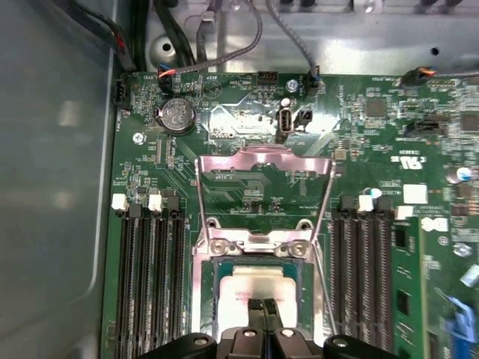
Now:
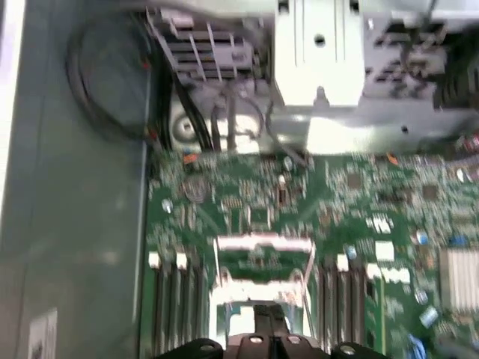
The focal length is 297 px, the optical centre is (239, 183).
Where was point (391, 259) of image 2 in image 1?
[424, 205]
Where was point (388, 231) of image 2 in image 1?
[418, 169]
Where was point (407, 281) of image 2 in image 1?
[444, 231]
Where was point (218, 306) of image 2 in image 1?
[204, 262]
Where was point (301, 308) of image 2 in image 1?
[311, 264]
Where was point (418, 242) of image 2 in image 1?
[457, 183]
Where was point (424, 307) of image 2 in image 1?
[466, 264]
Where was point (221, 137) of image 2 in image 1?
[208, 60]
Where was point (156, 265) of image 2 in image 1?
[122, 209]
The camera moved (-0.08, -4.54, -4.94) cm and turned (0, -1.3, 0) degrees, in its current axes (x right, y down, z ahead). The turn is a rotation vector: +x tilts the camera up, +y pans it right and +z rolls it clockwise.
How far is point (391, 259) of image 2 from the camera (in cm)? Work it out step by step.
In image 1: (424, 205)
Lens distortion: small
Corrected for the turn = (424, 205) rotated by (0, 1.3, 0) degrees = (433, 205)
Disparity in y = 205 - 259 = -54 px
Pixels from centre = 205 - 183 = 22 px
Depth = (focal length * move down - pixels from centre * move ahead) / disparity = (297 * (-4.54) - 22 * (-4.94)) / (-54) = (-1348.38 - (-108.68)) / (-54) = -1239.7 / (-54) = 23.0 cm
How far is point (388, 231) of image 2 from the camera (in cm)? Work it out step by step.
In image 1: (418, 169)
Lens distortion: small
Corrected for the turn = (418, 169) rotated by (0, 1.3, 0) degrees = (427, 169)
Disparity in y = 169 - 231 = -62 px
Pixels from centre = 169 - 183 = -14 px
Depth = (focal length * move down - pixels from centre * move ahead) / disparity = (297 * (-4.54) - (-14) * (-4.94)) / (-62) = (-1348.38 - 69.16) / (-62) = -1417.54 / (-62) = 22.9 cm
